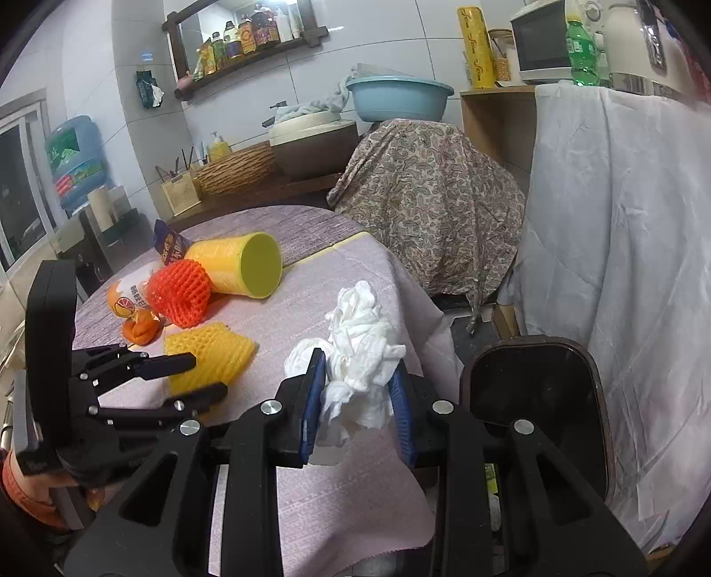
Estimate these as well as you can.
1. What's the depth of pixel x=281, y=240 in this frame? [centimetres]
It's 39.7 centimetres away.
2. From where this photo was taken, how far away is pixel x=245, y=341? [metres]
Its depth is about 0.221 metres.
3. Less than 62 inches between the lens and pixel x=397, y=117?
yep
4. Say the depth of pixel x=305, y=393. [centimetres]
It's about 8.5 centimetres away.
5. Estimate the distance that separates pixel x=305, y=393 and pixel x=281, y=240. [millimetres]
The distance is about 343 millimetres.
